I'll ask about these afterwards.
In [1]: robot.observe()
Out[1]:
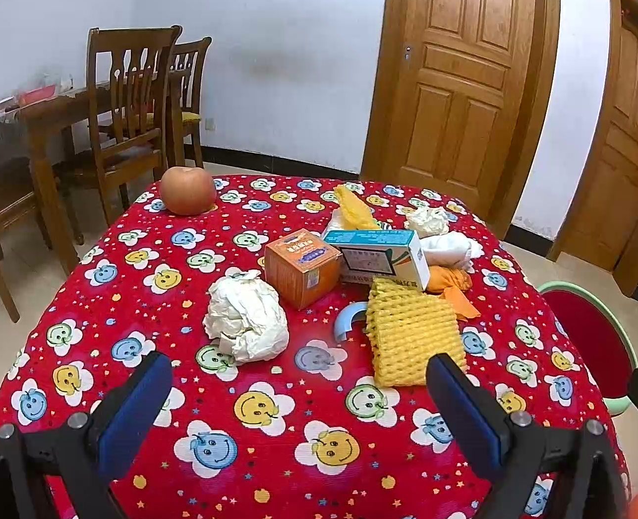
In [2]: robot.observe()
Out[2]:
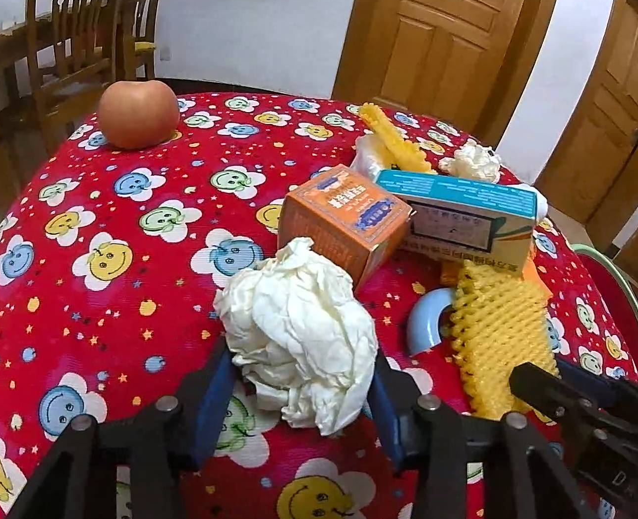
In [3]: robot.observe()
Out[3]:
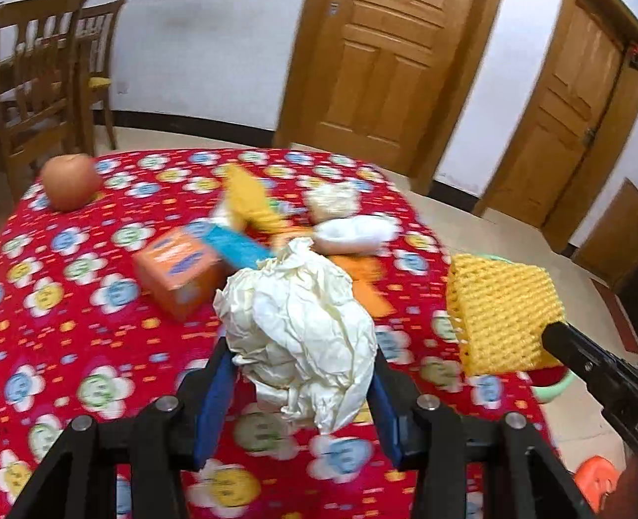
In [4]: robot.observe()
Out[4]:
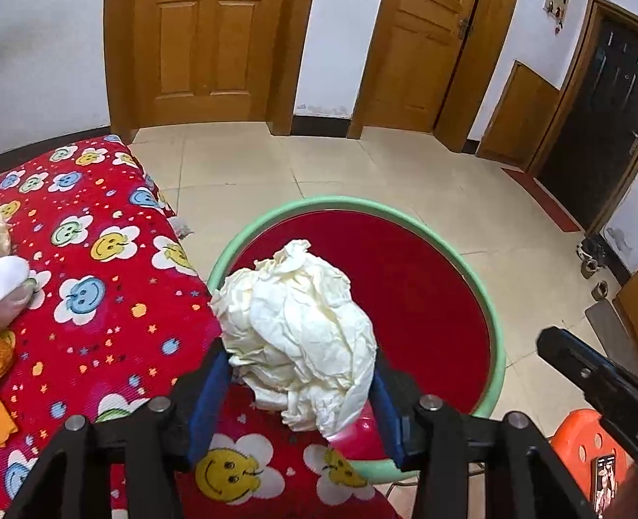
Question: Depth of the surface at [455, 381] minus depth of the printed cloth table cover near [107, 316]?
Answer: 3.8 inches.

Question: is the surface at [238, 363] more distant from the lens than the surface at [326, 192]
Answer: No.

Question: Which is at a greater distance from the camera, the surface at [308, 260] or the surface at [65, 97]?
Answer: The surface at [65, 97].

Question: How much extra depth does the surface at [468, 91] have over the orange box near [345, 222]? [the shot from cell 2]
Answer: 51.8 inches.

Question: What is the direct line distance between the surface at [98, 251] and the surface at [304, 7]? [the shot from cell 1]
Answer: 70.3 inches.

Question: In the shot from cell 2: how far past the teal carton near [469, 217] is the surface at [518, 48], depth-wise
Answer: 36.6 inches.

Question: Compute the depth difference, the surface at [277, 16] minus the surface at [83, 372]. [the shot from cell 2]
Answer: 44.4 inches.

